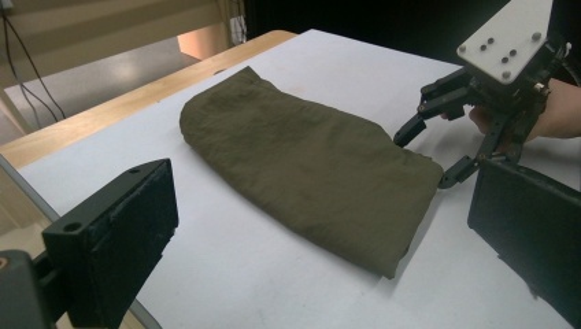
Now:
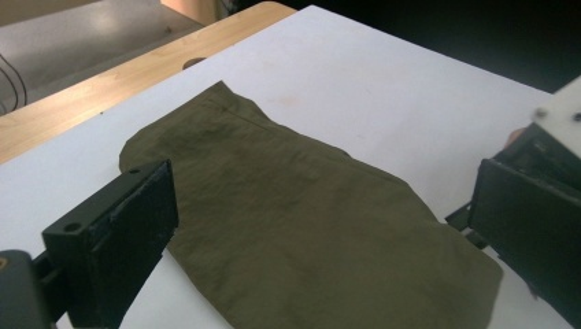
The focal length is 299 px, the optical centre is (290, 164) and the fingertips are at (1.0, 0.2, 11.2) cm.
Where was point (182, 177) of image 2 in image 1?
[224, 121]
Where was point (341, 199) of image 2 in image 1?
[335, 133]
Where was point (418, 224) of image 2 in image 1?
[387, 145]
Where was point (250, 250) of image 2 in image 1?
[273, 165]
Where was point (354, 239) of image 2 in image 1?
[344, 155]
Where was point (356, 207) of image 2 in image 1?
[345, 138]
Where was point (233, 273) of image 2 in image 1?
[262, 177]
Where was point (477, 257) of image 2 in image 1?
[425, 161]
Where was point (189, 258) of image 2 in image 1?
[231, 169]
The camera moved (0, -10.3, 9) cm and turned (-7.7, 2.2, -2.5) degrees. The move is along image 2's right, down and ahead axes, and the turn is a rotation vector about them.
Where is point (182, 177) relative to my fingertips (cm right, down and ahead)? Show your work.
In image 1: (224, 121)
Lens distortion: small
With the camera's turn undone = (224, 121) rotated by (7.7, -2.2, 2.5) degrees = (213, 75)
Parallax in y = 75 − 177 = -102 px
Pixels from centre = 75 − 164 = -89 px
Depth = (focal length × move down − pixels from centre × move ahead) ÷ parallax = (299 × (-10.3) − (-89) × 9) ÷ (-102) = (-3079.7 − (-801)) ÷ (-102) = -2278.7 ÷ (-102) = 22.3 cm
Right of the camera = (x − centre x) × depth ÷ focal length = (182 − 290) × 22.3 ÷ 299 = -8.1 cm
Down from the camera = (y − centre y) × depth ÷ focal length = (177 − 164) × 22.3 ÷ 299 = 1.0 cm
From the fingertips = (right, down, depth) − fingertips = (-8.1, 1.0, 22.3) − (1.0, 0.2, 11.2) = (-9.1, 0.8, 11.1) cm
Between the fingers? no
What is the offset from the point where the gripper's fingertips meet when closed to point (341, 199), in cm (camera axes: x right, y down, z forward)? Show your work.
In image 1: (335, 133)
Lens distortion: small
With the camera's turn undone = (335, 133) rotated by (7.7, -2.2, 2.5) degrees = (326, 94)
Parallax in y = 94 − 199 = -105 px
Pixels from centre = 94 − 164 = -70 px
Depth = (focal length × move down − pixels from centre × move ahead) ÷ parallax = (299 × (-10.3) − (-70) × 9) ÷ (-105) = (-3079.7 − (-630)) ÷ (-105) = -2449.7 ÷ (-105) = 23.3 cm
Right of the camera = (x − centre x) × depth ÷ focal length = (341 − 290) × 23.3 ÷ 299 = 4.0 cm
Down from the camera = (y − centre y) × depth ÷ focal length = (199 − 164) × 23.3 ÷ 299 = 2.7 cm
From the fingertips = (right, down, depth) − fingertips = (4.0, 2.7, 23.3) − (1.0, 0.2, 11.2) = (3.0, 2.5, 12.1) cm
Between the fingers? no
